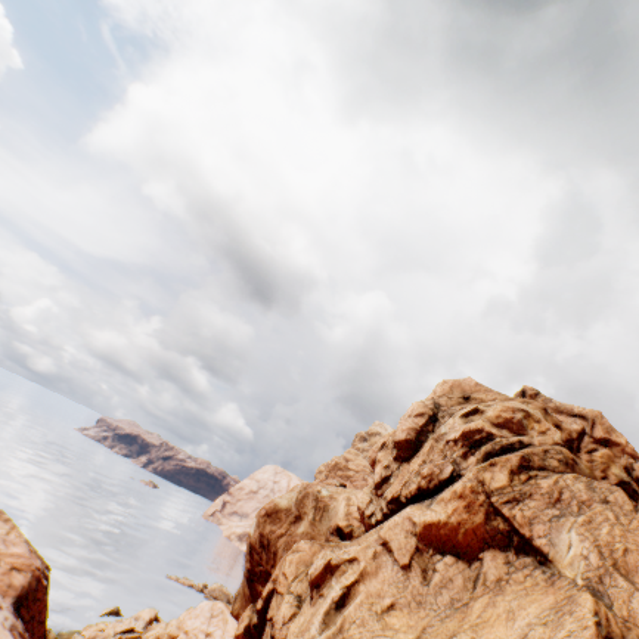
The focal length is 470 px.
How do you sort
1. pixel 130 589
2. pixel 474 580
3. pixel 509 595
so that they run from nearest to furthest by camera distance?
1. pixel 509 595
2. pixel 474 580
3. pixel 130 589

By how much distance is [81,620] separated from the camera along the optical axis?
6099 cm

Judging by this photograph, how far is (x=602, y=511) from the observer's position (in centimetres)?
2281

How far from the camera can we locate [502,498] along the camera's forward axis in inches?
918

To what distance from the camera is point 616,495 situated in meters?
24.0

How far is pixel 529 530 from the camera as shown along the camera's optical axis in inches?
869

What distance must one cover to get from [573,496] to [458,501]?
20.6 feet

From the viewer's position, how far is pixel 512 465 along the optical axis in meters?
24.6

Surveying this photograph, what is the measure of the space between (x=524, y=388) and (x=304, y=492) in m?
20.3

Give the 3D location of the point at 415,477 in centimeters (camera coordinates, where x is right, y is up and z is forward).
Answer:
(571, -940, 2647)

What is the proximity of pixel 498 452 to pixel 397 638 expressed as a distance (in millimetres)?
10979

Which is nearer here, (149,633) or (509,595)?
(509,595)

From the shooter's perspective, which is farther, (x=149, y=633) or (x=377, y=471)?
(x=149, y=633)

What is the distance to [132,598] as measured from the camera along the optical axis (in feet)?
244

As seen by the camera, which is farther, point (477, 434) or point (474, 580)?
point (477, 434)

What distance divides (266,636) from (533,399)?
2344 centimetres

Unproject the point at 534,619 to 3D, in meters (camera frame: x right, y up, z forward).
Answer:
(9.20, -12.88, 18.59)

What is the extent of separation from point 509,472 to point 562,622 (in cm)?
750

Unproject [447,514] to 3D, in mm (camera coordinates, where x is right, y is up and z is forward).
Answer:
(6722, -10235, 23233)

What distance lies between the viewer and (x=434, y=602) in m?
21.0

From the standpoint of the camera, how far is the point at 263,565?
4032 cm

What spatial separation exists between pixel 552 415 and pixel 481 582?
14301 mm

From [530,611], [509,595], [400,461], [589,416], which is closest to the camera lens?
[530,611]
